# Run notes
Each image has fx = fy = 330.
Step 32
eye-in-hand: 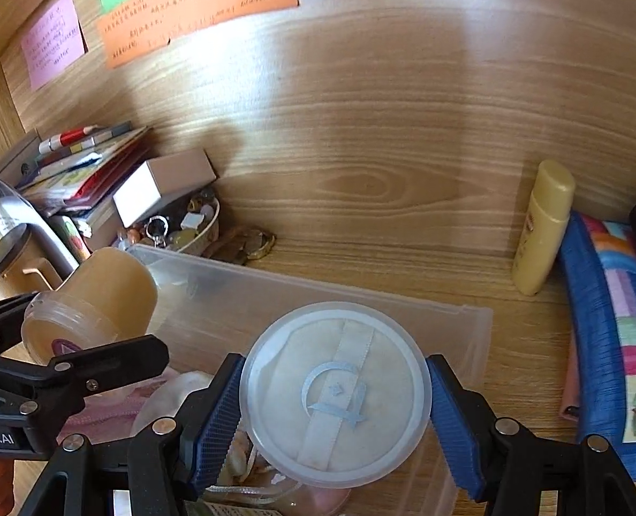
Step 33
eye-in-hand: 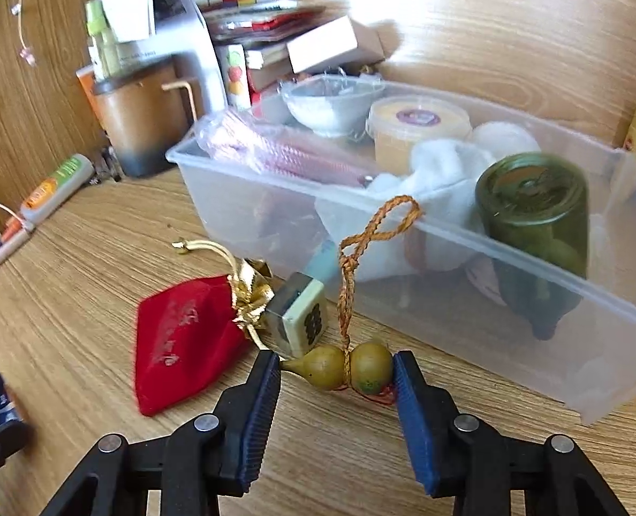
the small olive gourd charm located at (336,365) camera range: 0.112 meters.
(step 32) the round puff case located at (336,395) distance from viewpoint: 0.100 meters.
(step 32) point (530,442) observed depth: 0.060 meters.
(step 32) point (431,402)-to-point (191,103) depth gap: 0.164 meters.
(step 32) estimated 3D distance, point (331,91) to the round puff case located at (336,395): 0.208 meters.
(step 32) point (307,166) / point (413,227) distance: 0.104 meters.
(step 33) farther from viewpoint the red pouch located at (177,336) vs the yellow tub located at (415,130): The yellow tub.
